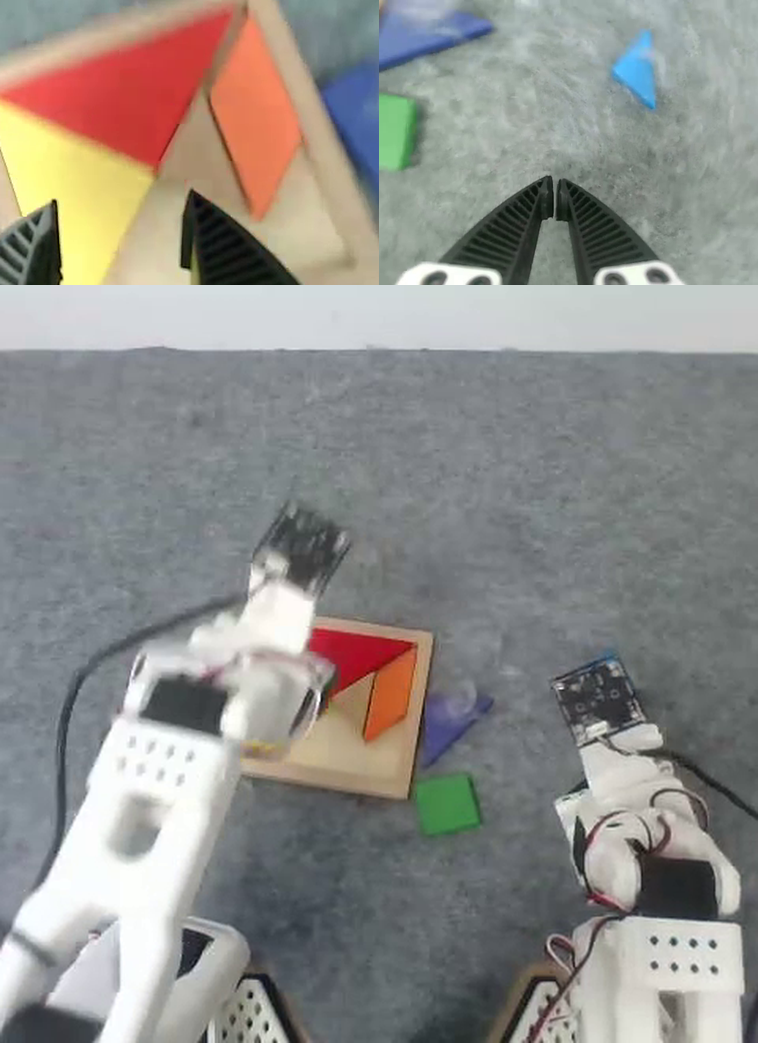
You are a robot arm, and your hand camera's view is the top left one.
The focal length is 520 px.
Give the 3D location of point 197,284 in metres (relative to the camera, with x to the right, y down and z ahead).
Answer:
(0.001, 0.027, 0.100)

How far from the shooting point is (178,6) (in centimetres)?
18.9

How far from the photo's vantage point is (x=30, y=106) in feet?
0.600

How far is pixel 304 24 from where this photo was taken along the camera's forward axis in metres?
0.192

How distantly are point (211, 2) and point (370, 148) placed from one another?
0.073 m

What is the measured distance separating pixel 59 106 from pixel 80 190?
3.1 cm

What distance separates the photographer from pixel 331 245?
0.591 ft

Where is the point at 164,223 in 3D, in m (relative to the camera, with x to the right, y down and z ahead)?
(-0.008, 0.028, 0.183)

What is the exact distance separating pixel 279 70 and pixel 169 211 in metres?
0.061

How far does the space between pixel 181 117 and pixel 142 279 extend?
58 mm

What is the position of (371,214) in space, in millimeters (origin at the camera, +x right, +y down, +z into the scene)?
(61, 24, 187)

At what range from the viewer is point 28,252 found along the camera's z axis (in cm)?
10.3

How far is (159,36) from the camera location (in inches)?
7.32

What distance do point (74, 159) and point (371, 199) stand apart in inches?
4.02

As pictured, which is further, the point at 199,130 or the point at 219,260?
the point at 199,130

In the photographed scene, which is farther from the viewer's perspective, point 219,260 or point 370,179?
point 370,179

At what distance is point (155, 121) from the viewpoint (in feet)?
0.600

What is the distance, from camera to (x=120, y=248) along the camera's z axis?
0.591ft

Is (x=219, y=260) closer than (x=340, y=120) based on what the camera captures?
Yes

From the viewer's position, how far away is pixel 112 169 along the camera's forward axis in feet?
0.591

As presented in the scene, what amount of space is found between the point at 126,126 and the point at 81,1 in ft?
0.172
